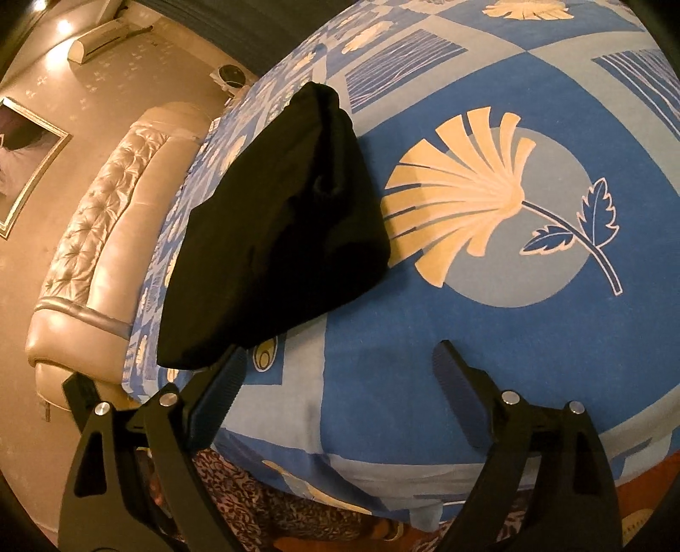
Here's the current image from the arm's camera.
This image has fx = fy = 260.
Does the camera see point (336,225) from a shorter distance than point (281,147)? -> Yep.
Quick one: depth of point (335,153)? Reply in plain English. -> About 14.7 cm from the camera.
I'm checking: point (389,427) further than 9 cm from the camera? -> Yep.
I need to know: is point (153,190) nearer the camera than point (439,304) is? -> Nope.
